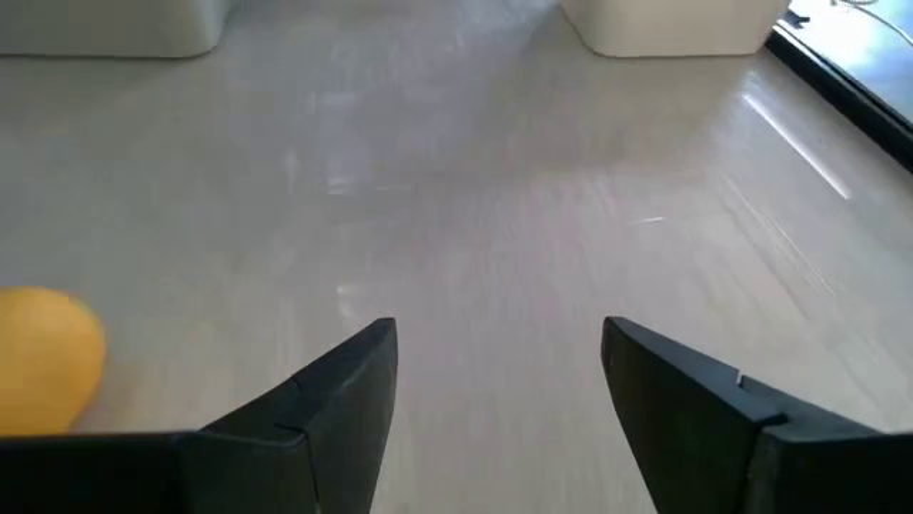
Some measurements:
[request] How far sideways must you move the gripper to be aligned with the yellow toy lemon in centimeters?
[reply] About 16.6 cm left.
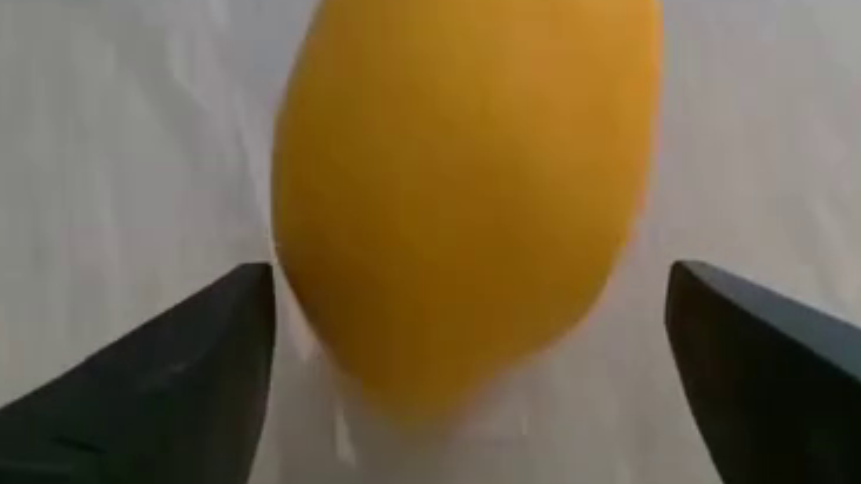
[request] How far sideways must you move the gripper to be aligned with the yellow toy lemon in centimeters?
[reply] About 0.4 cm left.
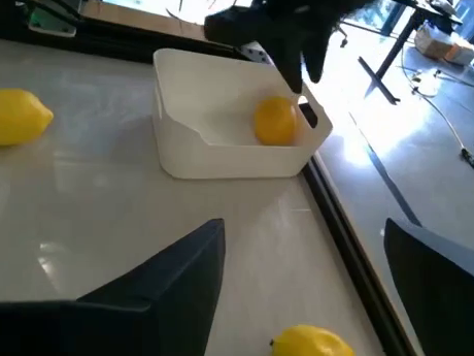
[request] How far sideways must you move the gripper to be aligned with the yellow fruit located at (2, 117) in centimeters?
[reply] About 25.5 cm left.
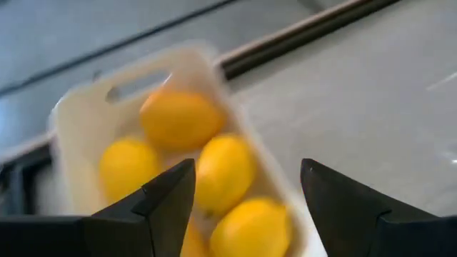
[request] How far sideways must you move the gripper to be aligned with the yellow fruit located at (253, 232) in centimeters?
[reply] About 0.5 cm right.
